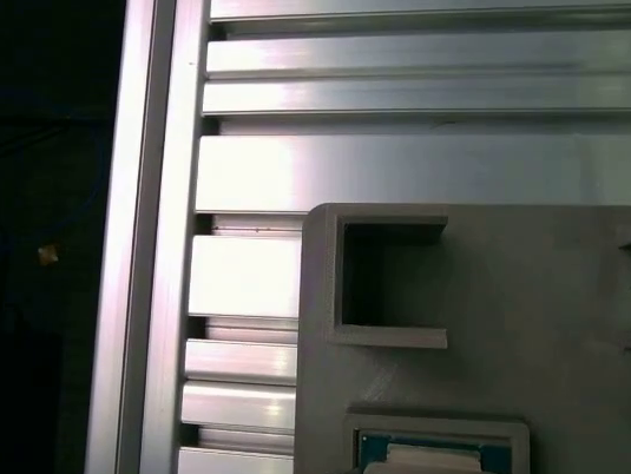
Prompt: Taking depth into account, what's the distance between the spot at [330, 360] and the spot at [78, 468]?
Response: About 1120 mm

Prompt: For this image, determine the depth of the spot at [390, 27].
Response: About 183 mm

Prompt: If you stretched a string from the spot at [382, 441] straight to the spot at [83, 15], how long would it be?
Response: About 1326 mm

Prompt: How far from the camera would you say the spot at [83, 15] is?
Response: About 1173 mm

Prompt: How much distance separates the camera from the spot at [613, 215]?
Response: About 154 mm

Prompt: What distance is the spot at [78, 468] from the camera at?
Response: About 1025 mm

